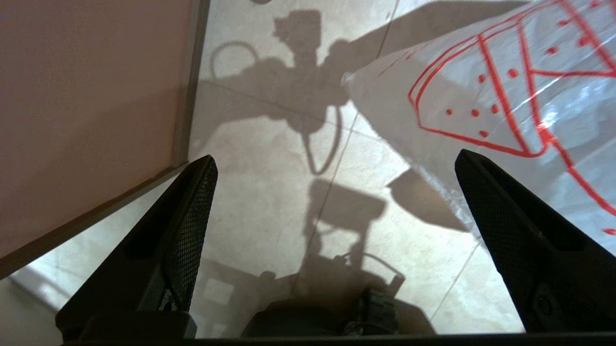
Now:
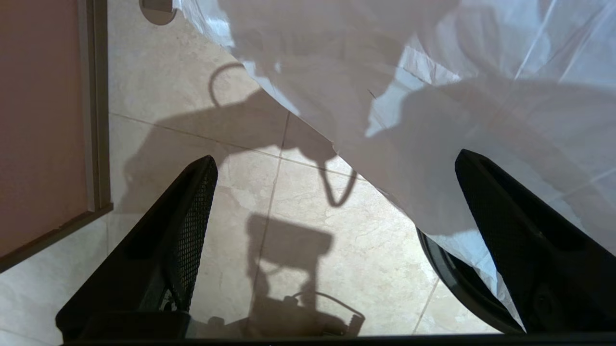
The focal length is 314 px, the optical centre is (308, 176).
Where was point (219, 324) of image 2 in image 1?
[270, 278]
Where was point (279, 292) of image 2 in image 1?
[330, 251]
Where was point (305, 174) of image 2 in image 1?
[371, 146]
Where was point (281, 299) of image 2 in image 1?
[331, 257]
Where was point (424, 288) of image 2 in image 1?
[462, 254]
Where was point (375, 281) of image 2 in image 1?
[419, 246]
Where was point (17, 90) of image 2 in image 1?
[151, 51]
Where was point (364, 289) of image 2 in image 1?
[408, 252]
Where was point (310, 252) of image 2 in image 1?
[364, 216]
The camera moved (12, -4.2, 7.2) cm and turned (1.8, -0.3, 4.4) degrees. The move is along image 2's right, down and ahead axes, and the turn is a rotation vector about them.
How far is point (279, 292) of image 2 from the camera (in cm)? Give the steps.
Match in image 1: (330, 251)
Lens distortion: small
Corrected for the turn = (330, 251) rotated by (-1.8, 0.3, -4.4) degrees = (338, 260)
Shift in x = 338 - 279 = 59 px
Pixels from centre = 338 - 308 = 30 px
Depth = (focal length × move right - pixels from centre × move ahead) / shift = (314 × 12 - 30 × 7.2) / 59 = (3768 - 216) / 59 = 3552 / 59 = 60.2 cm
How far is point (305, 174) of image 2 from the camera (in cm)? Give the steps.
Match in image 1: (371, 146)
Lens distortion: small
Corrected for the turn = (371, 146) rotated by (-1.8, 0.3, -4.4) degrees = (370, 151)
Shift in x = 370 - 305 = 65 px
Pixels from centre = 370 - 308 = 62 px
Depth = (focal length × move right - pixels from centre × move ahead) / shift = (314 × 12 - 62 × 7.2) / 65 = (3768 - 446.4) / 65 = 3321.6 / 65 = 51.1 cm
